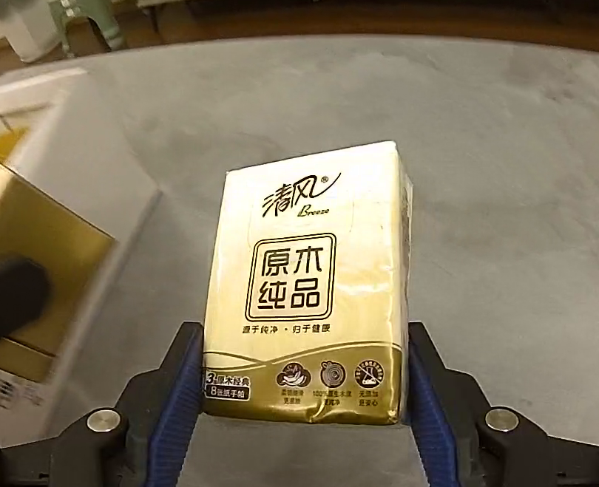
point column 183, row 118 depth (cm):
40
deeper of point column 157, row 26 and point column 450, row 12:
point column 157, row 26
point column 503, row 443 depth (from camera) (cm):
7
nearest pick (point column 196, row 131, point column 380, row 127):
point column 380, row 127
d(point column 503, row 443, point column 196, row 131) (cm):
37
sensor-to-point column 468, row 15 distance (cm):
122
